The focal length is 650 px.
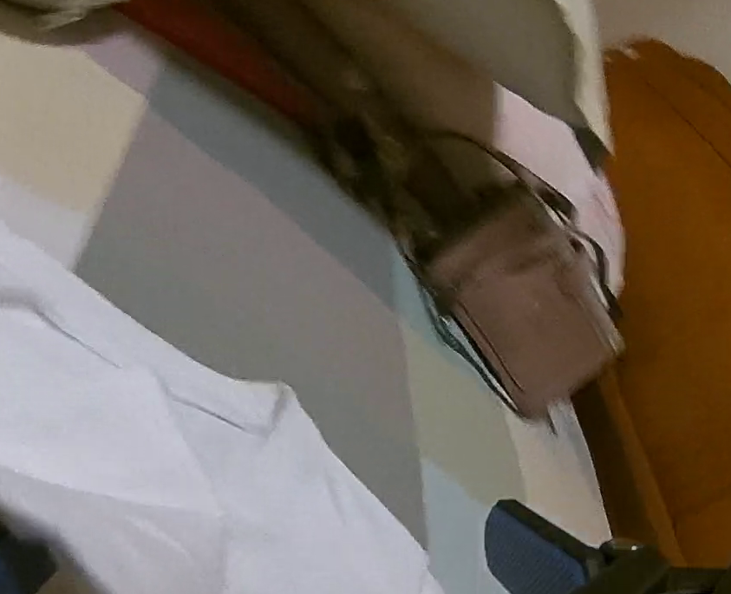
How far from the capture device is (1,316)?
0.601ft

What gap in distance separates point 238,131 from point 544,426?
47.4 centimetres

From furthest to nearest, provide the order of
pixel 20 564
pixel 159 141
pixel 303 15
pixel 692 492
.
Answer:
1. pixel 692 492
2. pixel 303 15
3. pixel 159 141
4. pixel 20 564

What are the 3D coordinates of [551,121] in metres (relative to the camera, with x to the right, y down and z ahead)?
(0.224, -0.208, 0.730)

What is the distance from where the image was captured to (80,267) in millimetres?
232

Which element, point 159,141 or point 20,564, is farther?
point 159,141

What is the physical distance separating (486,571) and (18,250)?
1.106 ft

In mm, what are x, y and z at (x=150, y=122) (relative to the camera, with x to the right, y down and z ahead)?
(-116, -99, 337)

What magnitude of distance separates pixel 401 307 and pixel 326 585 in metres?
0.285

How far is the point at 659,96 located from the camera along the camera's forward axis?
1312 mm

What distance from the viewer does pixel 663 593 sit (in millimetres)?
86

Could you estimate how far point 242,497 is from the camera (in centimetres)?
23.0

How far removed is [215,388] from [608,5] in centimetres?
206.9

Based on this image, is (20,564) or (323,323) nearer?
(20,564)

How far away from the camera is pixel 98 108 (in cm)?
30.2

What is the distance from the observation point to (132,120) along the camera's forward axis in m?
0.322

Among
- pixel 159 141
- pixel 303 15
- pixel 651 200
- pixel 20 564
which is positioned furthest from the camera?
pixel 651 200

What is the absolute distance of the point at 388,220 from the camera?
590 mm

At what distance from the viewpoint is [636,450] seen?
813mm

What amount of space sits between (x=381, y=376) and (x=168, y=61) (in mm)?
252

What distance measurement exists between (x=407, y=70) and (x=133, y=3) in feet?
0.912

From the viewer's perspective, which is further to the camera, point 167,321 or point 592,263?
point 592,263

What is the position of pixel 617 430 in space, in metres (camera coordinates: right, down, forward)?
(0.356, 0.177, 0.844)
